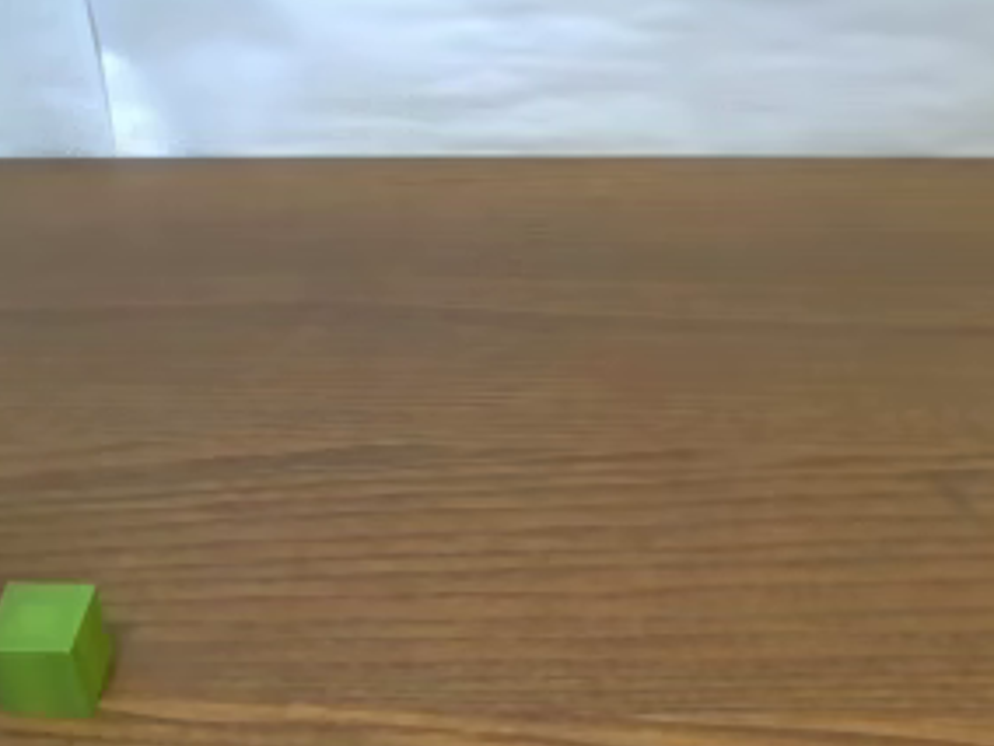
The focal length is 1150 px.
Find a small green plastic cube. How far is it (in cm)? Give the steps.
Location: (43, 649)
Edge pixels: (45, 583), (45, 716)
Apparent size = 716 - 583 = 133 px
True size ~ 3.8 cm
Distance from the camera = focal length * true size / apparent size = 1150 * 3.8 / 133 = 32.9 cm
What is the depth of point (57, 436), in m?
0.435
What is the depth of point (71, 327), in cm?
49.8
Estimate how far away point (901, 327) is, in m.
0.476
